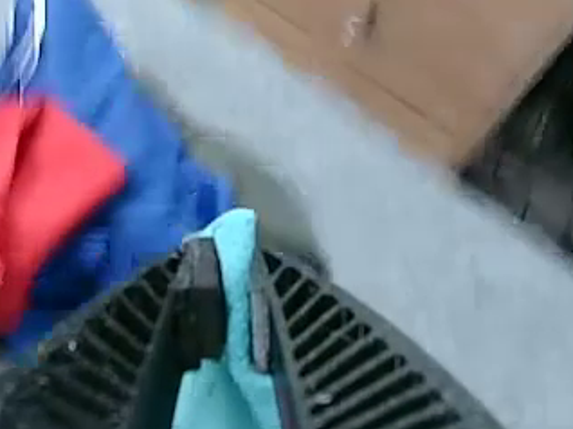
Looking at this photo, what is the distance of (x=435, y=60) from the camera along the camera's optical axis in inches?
47.90

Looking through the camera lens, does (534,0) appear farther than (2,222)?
Yes

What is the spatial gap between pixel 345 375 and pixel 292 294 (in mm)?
17

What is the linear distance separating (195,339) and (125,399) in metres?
0.03

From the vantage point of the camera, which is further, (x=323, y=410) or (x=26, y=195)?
(x=26, y=195)

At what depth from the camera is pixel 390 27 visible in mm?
1213

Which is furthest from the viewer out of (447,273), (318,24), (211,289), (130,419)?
(318,24)

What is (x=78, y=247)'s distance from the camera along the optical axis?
0.42 metres

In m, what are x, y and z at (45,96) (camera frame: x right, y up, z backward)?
(-0.131, 0.064, -0.438)

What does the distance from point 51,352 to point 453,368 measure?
1.410ft

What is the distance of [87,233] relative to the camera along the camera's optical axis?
1.409 feet

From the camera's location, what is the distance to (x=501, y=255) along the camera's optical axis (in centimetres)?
57.6

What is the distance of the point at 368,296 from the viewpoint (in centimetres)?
52.0

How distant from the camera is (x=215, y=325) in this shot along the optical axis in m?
0.12

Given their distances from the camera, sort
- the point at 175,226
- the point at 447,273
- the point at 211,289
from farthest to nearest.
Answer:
the point at 447,273
the point at 175,226
the point at 211,289

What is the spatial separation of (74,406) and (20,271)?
1.025ft

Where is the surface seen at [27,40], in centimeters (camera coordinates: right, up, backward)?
(-14.8, 9.9, -45.7)

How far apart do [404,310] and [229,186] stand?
13.4 centimetres

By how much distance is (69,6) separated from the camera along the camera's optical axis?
1.547 feet

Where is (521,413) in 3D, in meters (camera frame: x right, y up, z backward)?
(0.138, -0.116, -0.501)

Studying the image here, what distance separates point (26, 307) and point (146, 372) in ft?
1.12

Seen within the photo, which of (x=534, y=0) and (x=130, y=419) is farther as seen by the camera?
(x=534, y=0)

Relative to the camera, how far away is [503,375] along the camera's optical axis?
51.4 cm
